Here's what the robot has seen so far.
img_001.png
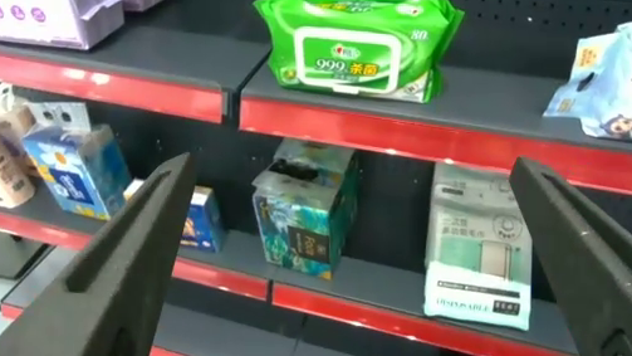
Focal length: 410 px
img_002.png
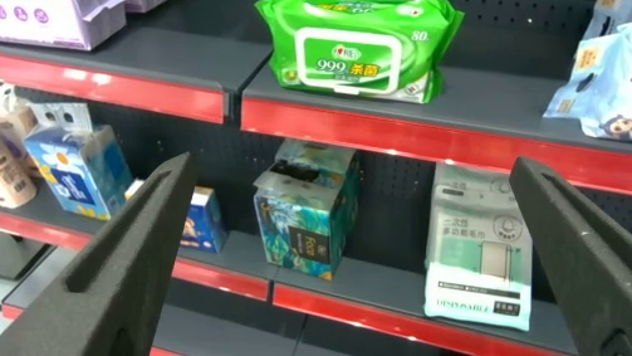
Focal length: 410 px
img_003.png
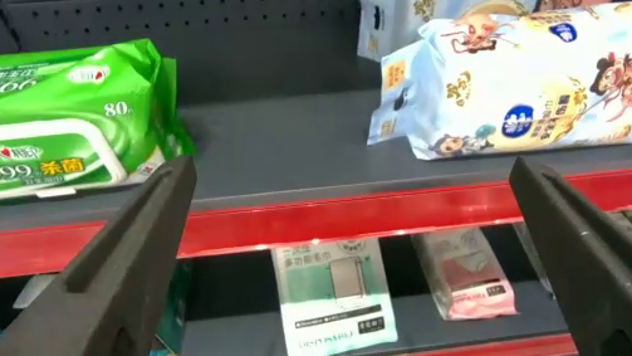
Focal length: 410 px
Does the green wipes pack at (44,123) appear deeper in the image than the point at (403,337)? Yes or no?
No

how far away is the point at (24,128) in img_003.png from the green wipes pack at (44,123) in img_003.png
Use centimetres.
About 1.4 cm apart.

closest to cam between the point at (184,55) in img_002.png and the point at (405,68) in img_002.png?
The point at (405,68) in img_002.png.

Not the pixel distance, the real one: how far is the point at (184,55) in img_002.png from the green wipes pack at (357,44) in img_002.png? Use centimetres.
They're about 25.4 cm apart.

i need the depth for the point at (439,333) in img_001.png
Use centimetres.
It's about 68.9 cm away.

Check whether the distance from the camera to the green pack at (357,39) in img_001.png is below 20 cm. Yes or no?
No

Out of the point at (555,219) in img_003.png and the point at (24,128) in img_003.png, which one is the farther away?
The point at (24,128) in img_003.png is the more distant one.

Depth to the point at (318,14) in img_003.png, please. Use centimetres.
About 51.9 cm.

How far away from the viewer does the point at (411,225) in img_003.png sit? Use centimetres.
Somewhere near 35.5 cm.

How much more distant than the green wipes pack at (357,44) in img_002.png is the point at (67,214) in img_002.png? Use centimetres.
It's 41.7 cm farther away.

